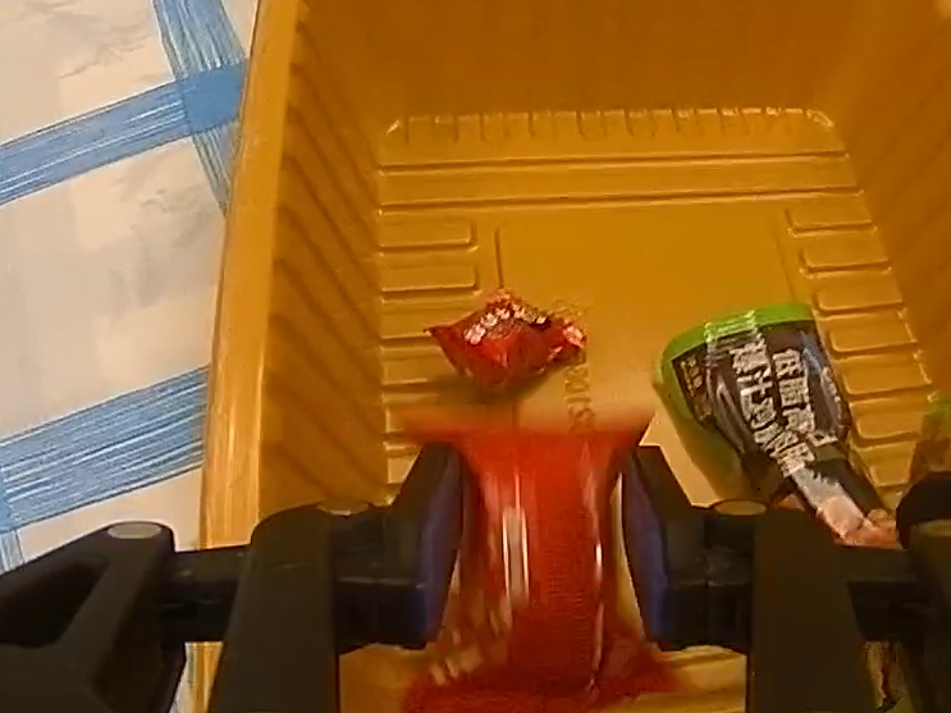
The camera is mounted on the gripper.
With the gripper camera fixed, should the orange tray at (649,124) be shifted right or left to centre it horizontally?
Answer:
left
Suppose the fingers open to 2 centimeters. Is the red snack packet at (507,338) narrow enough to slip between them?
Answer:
nope
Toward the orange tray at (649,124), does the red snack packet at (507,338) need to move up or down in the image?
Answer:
up
